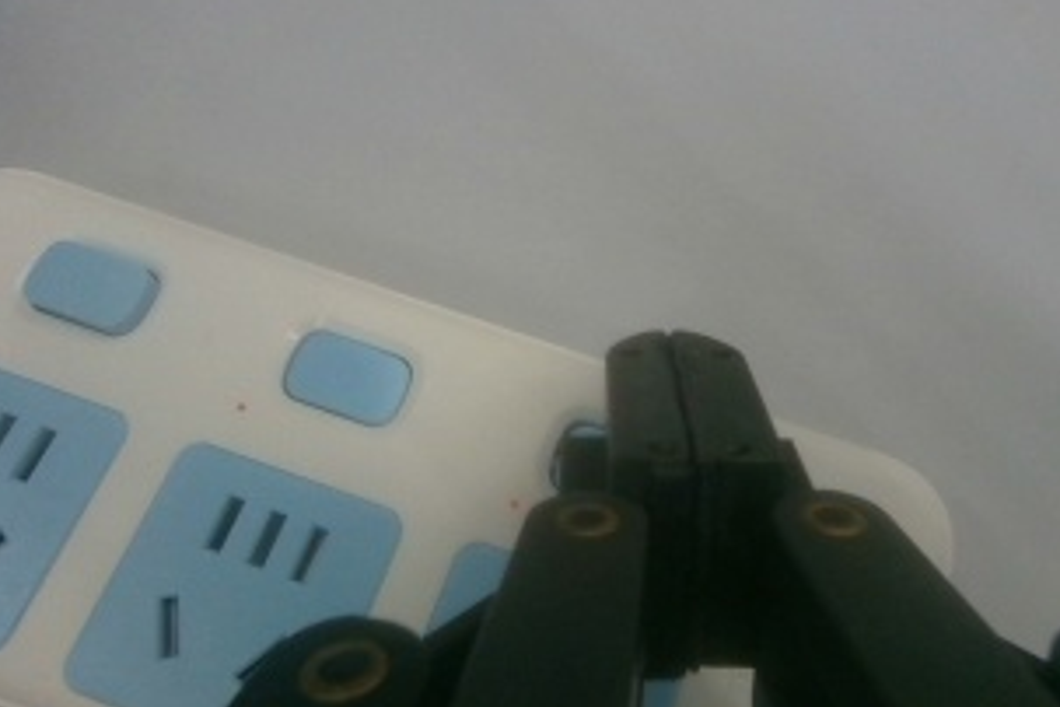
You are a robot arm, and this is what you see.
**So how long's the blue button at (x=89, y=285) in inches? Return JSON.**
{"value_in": 0.8}

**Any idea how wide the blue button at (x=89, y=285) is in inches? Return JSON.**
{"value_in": 0.5}

